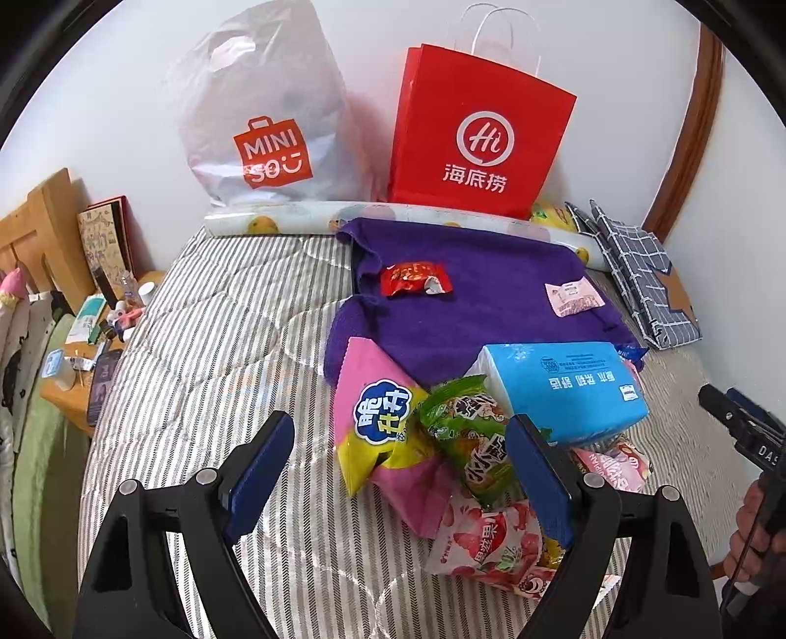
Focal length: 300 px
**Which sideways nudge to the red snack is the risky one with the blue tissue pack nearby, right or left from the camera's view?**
right

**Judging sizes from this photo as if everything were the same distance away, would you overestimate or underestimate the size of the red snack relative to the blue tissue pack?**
underestimate

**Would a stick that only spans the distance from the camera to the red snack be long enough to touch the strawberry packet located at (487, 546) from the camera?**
yes

